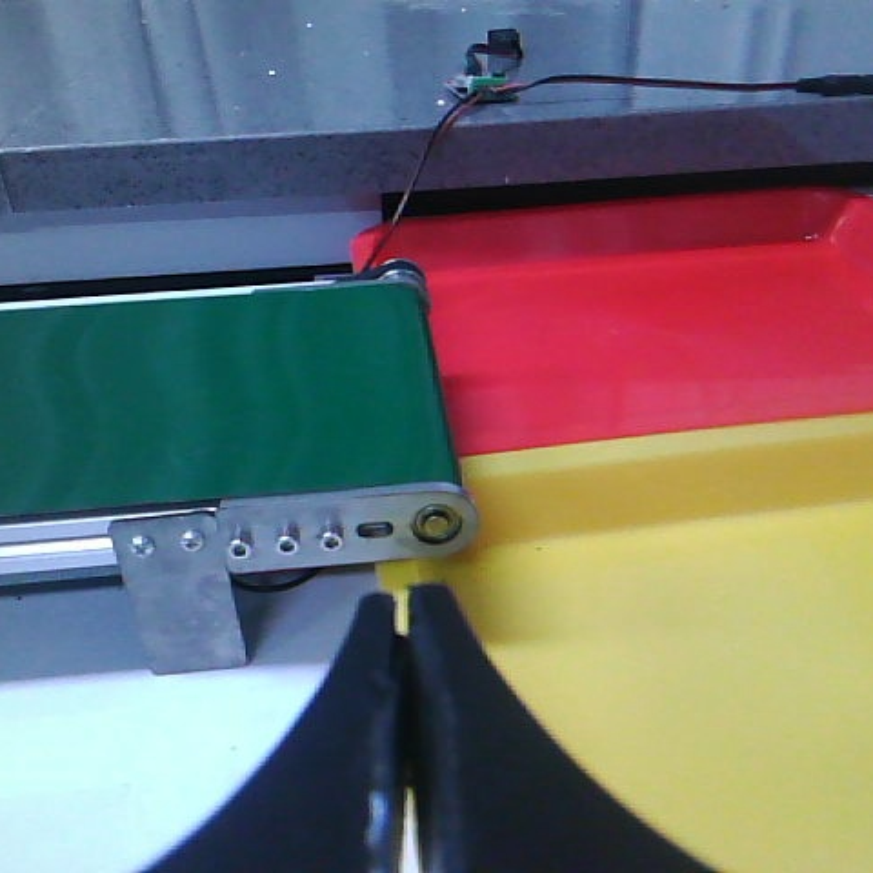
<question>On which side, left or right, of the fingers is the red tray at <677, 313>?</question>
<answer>Right.</answer>
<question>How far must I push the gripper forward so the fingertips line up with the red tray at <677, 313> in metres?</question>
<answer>About 0.406 m.</answer>
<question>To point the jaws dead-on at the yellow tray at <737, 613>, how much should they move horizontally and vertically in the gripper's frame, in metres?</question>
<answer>Right by 0.116 m and down by 0.107 m.</answer>
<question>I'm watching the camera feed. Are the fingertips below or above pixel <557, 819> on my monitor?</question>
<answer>Above.</answer>
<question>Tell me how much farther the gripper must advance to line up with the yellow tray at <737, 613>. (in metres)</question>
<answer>About 0.178 m.</answer>
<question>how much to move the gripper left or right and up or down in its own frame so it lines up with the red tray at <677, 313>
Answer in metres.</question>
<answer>Right by 0.154 m and down by 0.055 m.</answer>
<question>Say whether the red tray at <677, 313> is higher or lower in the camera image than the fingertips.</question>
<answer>Higher.</answer>
